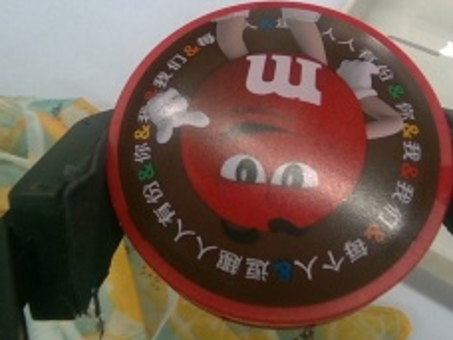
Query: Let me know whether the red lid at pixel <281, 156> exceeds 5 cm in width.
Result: Yes.
